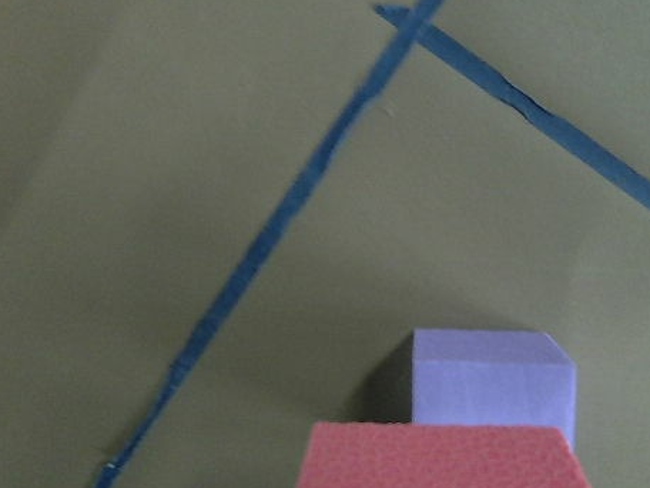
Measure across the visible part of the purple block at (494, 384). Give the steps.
Real span ≈ 6.0 cm
Edge pixels: (412, 378), (575, 390)
Span in pixels = √((575 − 412)² + (390 − 378)²) = 163 px
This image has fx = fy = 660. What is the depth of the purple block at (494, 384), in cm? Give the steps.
Distance from the camera = focal length × real span / span in pixels = 660 × 6.0 / 163 = 24.3 cm
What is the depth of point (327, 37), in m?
0.294
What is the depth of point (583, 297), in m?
0.298
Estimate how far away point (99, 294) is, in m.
0.313
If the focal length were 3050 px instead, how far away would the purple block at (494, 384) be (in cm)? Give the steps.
Distance from the camera = focal length × real span / span in pixels = 3050 × 6.0 / 163 = 112.3 cm
